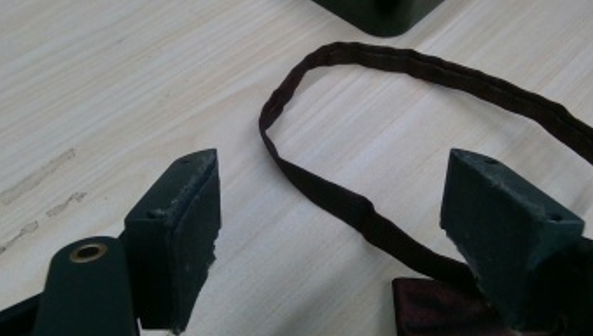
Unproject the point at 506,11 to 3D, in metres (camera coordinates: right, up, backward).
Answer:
(0.126, 0.094, -0.222)

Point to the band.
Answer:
(417, 63)

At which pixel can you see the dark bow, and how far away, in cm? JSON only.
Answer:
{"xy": [453, 328], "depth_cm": 13.7}

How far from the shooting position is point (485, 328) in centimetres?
13.6

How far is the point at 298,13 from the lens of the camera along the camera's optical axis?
0.756ft

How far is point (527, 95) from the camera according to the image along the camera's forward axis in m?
0.19

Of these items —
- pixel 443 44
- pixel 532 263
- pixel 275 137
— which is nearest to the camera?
pixel 532 263

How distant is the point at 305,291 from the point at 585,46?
0.20 metres

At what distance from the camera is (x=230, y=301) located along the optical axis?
15.3cm

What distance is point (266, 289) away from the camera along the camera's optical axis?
15.4 centimetres

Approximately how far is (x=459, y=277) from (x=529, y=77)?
0.12 m

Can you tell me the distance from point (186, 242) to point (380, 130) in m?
0.13

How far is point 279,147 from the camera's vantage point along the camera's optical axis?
0.608ft

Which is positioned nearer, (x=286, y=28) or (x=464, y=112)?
(x=464, y=112)

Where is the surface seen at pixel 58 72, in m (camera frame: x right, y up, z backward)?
(-0.138, 0.055, -0.218)

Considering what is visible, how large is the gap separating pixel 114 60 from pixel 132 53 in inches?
0.42

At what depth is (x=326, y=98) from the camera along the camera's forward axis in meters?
0.20

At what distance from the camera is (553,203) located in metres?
0.07

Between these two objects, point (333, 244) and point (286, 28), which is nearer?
point (333, 244)
